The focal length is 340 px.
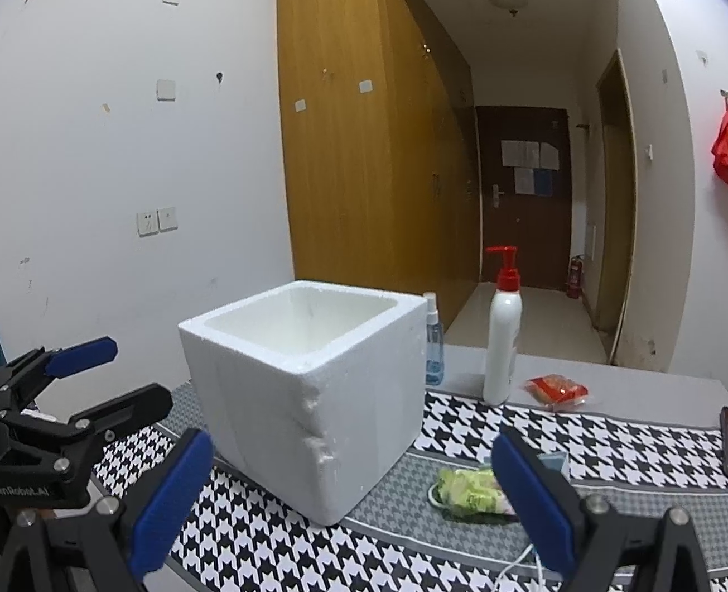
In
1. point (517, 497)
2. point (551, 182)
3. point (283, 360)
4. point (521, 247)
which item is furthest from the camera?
point (521, 247)

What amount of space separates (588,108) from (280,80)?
273.9 centimetres

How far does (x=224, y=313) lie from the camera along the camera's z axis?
1.054ft

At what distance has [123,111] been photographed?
848mm

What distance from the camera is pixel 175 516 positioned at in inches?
2.66

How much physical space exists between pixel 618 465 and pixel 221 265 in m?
1.45

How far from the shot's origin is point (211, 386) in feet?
0.91

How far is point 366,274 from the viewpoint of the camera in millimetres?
1624

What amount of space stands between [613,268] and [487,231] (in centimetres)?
166.3

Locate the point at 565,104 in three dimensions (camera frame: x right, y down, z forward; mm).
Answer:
(2185, -2144, 2814)

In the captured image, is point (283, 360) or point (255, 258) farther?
point (255, 258)

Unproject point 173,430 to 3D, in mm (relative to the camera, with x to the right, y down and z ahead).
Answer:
(-256, 174, 380)

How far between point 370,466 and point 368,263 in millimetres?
1362

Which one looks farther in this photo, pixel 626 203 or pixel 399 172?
pixel 626 203

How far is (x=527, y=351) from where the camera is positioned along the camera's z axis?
7.050 feet

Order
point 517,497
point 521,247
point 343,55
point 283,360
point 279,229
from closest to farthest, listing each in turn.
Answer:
1. point 517,497
2. point 283,360
3. point 343,55
4. point 279,229
5. point 521,247

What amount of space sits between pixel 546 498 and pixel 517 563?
21.2cm

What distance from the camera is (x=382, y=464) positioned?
295 mm

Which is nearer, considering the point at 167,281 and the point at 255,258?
the point at 167,281

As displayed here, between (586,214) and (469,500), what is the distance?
3765mm

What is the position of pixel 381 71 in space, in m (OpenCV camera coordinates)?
(0.085, -1.008, 1.286)

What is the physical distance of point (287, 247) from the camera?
1.75 metres

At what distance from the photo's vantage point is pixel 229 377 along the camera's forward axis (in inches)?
9.79
